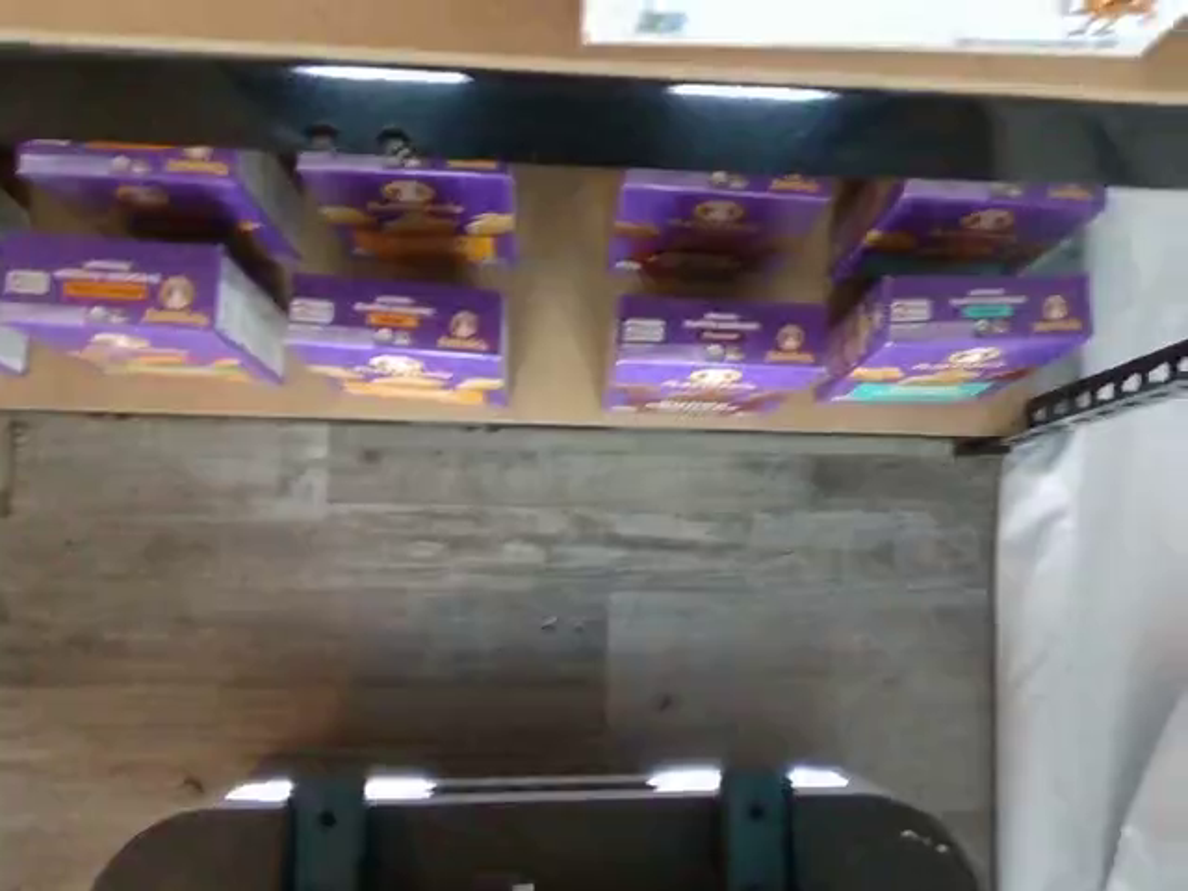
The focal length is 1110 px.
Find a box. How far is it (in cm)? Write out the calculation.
Pixel: (385, 338)
Opposite edges: (290, 329), (504, 349)
Apparent size = sqrt((504 - 290)**2 + (349 - 329)**2) = 215 px
Physical size ~ 13.9 cm
Depth = focal length * physical size / apparent size = 1110 * 13.9 / 215 = 71.8 cm
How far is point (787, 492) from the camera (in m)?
1.02
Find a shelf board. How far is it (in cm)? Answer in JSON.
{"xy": [563, 292], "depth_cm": 95.5}
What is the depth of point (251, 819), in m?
0.64
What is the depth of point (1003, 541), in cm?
99.4
